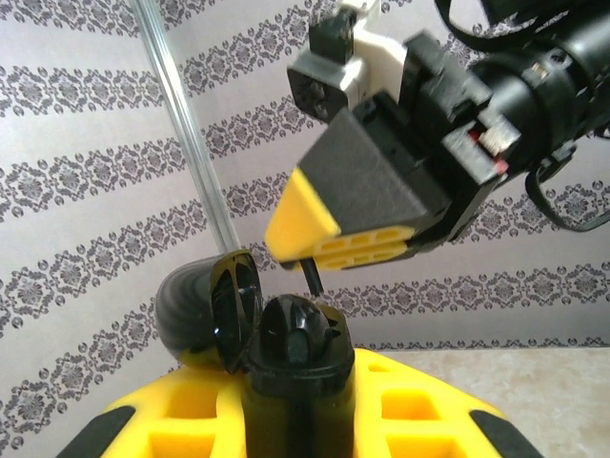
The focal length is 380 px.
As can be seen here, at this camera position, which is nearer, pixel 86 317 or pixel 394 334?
pixel 86 317

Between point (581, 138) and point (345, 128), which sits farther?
point (581, 138)

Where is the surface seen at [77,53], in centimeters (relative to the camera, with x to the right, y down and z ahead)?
(-36.8, -29.7, 61.7)

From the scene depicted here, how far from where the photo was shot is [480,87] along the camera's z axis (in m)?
0.13

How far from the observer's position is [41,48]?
56.8 centimetres

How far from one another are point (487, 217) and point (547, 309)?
192 millimetres

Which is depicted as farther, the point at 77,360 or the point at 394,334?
the point at 394,334

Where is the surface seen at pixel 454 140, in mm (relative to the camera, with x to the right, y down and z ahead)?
(58, -34, 138)

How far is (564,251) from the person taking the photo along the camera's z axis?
1.953 ft

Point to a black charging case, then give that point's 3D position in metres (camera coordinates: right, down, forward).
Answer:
(295, 348), at (0.000, 0.019, 0.061)

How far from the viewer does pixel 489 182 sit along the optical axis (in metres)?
0.13

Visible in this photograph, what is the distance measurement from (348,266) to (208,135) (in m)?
0.67

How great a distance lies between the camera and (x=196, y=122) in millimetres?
792

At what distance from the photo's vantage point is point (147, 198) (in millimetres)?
696

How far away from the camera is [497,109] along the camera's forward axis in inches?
6.11

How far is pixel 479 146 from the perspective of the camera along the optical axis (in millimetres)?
138

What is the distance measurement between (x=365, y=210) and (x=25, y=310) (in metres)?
0.53

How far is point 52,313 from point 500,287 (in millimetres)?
713
